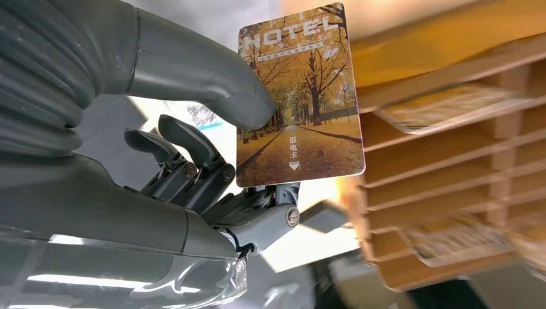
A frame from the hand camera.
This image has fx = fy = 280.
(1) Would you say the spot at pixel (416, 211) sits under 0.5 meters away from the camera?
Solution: yes
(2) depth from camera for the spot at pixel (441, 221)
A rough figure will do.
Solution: 21 centimeters
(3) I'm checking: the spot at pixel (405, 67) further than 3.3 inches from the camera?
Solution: yes
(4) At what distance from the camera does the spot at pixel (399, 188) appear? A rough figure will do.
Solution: 20 centimeters
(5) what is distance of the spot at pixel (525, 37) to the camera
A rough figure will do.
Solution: 18 centimeters
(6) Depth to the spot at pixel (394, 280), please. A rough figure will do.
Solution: 24 centimeters
